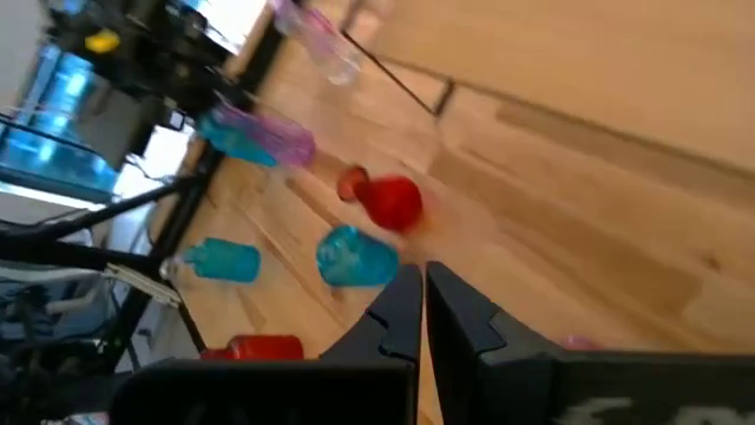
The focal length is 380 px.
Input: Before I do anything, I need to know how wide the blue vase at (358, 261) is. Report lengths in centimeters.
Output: 6.2 cm
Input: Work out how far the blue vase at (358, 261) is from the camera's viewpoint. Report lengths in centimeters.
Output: 41.1 cm
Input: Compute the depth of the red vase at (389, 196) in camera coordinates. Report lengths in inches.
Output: 17.4 in
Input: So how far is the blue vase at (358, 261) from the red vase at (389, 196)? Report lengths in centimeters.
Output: 8.4 cm
